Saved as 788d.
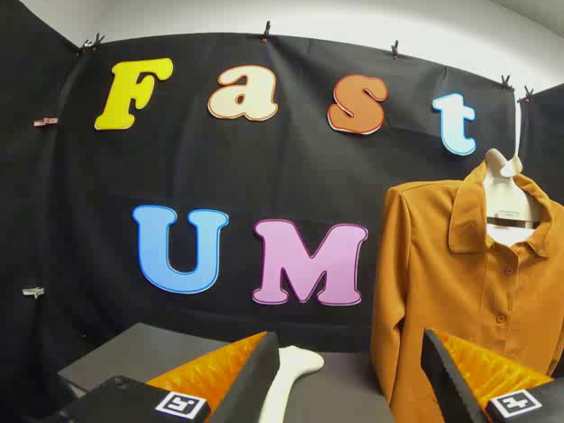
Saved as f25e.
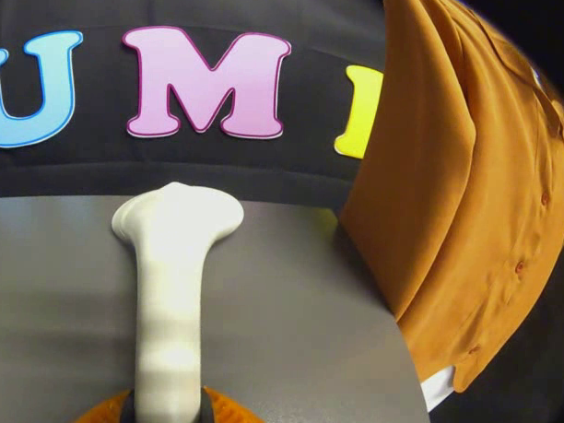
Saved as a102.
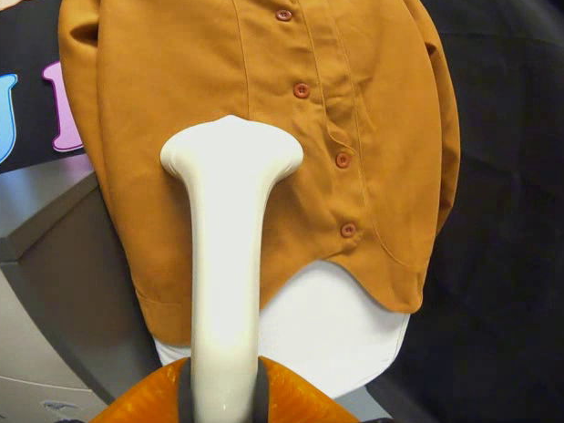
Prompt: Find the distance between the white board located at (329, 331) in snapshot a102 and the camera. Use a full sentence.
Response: The range from the camera to the white board located at (329, 331) in snapshot a102 is 13.0 in.

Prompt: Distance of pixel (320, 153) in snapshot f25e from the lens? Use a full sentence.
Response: Pixel (320, 153) in snapshot f25e sits 30.8 in from the camera.

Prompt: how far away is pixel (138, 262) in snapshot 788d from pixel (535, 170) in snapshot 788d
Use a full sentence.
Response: Taking depth into account, pixel (535, 170) in snapshot 788d and pixel (138, 262) in snapshot 788d are 57.9 in apart.

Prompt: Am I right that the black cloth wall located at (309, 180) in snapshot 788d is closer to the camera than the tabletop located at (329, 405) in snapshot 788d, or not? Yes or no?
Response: no

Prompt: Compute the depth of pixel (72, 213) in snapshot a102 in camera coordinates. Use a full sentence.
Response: The camera is separated from pixel (72, 213) in snapshot a102 by 7.7 in.

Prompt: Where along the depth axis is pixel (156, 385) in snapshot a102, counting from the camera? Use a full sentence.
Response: The picture puts pixel (156, 385) in snapshot a102 at a depth of 3.7 in.

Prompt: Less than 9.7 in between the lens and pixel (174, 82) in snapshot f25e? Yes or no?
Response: no

